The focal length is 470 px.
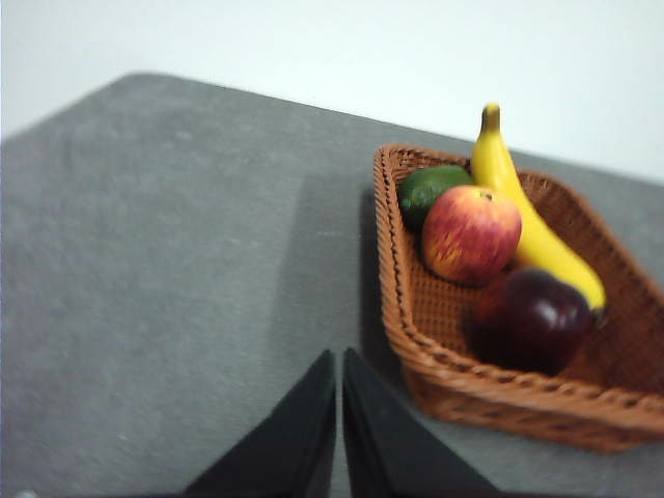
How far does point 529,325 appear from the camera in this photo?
26.4cm

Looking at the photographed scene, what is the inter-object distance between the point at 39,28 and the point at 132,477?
67.5 centimetres

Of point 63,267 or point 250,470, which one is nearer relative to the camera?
point 250,470

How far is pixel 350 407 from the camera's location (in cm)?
10.0

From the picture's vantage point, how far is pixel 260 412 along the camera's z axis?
243 mm

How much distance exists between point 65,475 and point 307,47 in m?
0.599

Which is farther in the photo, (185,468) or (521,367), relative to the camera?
(521,367)

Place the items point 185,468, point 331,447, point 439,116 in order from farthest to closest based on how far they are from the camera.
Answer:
point 439,116 > point 185,468 > point 331,447

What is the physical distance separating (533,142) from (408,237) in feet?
1.458

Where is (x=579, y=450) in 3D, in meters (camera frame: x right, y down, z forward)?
(0.137, 0.115, 0.270)

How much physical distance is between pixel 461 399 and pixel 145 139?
399 millimetres

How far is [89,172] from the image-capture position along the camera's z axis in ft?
1.312

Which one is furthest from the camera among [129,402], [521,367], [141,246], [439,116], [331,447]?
[439,116]

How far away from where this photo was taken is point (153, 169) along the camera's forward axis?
1.411ft

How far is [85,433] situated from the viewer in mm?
213

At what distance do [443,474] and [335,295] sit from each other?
10.48 inches

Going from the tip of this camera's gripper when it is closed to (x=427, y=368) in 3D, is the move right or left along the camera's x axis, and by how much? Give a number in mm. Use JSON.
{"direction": "right", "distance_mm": 39}

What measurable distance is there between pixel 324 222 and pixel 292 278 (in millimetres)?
92

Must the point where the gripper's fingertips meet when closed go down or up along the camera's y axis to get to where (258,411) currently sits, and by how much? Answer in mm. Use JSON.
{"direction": "down", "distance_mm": 54}

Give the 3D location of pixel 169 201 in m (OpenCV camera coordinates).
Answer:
(-0.140, -0.040, 0.390)

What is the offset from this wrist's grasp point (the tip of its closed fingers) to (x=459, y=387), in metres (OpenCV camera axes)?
(0.052, 0.032, 0.088)

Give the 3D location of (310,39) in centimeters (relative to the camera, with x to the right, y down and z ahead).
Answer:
(-4.0, -29.0, 65.2)

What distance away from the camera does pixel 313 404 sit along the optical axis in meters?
0.093

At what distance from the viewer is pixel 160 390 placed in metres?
0.240

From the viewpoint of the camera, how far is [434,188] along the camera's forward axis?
1.276 feet

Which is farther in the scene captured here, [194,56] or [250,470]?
[194,56]

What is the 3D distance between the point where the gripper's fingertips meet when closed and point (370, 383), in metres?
0.023
